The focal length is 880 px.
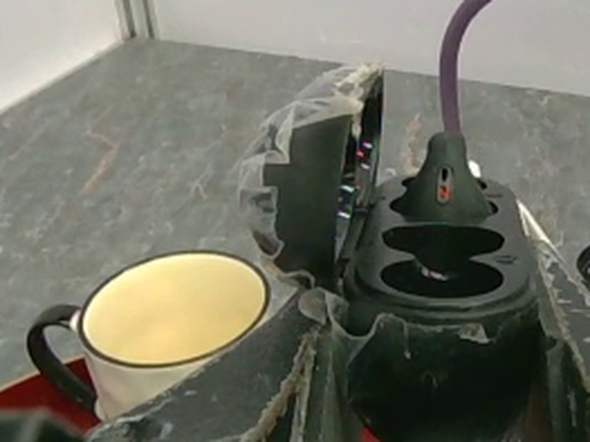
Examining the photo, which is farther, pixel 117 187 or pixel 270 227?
pixel 117 187

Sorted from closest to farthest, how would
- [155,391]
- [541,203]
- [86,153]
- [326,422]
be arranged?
[326,422]
[155,391]
[541,203]
[86,153]

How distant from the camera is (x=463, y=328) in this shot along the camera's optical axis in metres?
0.12

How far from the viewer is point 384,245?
5.36 inches

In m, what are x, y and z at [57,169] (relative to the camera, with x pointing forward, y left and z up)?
(0.759, 0.190, 0.043)

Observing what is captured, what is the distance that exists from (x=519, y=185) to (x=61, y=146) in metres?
0.39

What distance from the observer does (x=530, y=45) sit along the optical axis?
2.678ft

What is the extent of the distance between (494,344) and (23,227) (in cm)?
60.9

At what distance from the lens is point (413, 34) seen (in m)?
0.88

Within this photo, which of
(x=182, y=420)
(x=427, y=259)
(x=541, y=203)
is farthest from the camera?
(x=541, y=203)

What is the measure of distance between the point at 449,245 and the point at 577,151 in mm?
599

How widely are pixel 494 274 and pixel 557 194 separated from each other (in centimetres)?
54.5

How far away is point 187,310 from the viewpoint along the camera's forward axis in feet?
1.55

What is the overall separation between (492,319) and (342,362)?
21 millimetres

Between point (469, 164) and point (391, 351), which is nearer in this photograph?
point (391, 351)

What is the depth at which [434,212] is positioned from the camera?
141 millimetres

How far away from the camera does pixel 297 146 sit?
0.12 m

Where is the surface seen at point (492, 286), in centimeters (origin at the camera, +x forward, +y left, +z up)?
(12.9, -2.9, -1.0)

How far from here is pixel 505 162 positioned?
69.3 centimetres

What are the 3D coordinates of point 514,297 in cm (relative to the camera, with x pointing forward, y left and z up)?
(12.1, -3.1, -1.1)

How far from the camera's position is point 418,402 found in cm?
11.9

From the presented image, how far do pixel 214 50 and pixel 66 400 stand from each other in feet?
1.72

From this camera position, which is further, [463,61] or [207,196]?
[463,61]
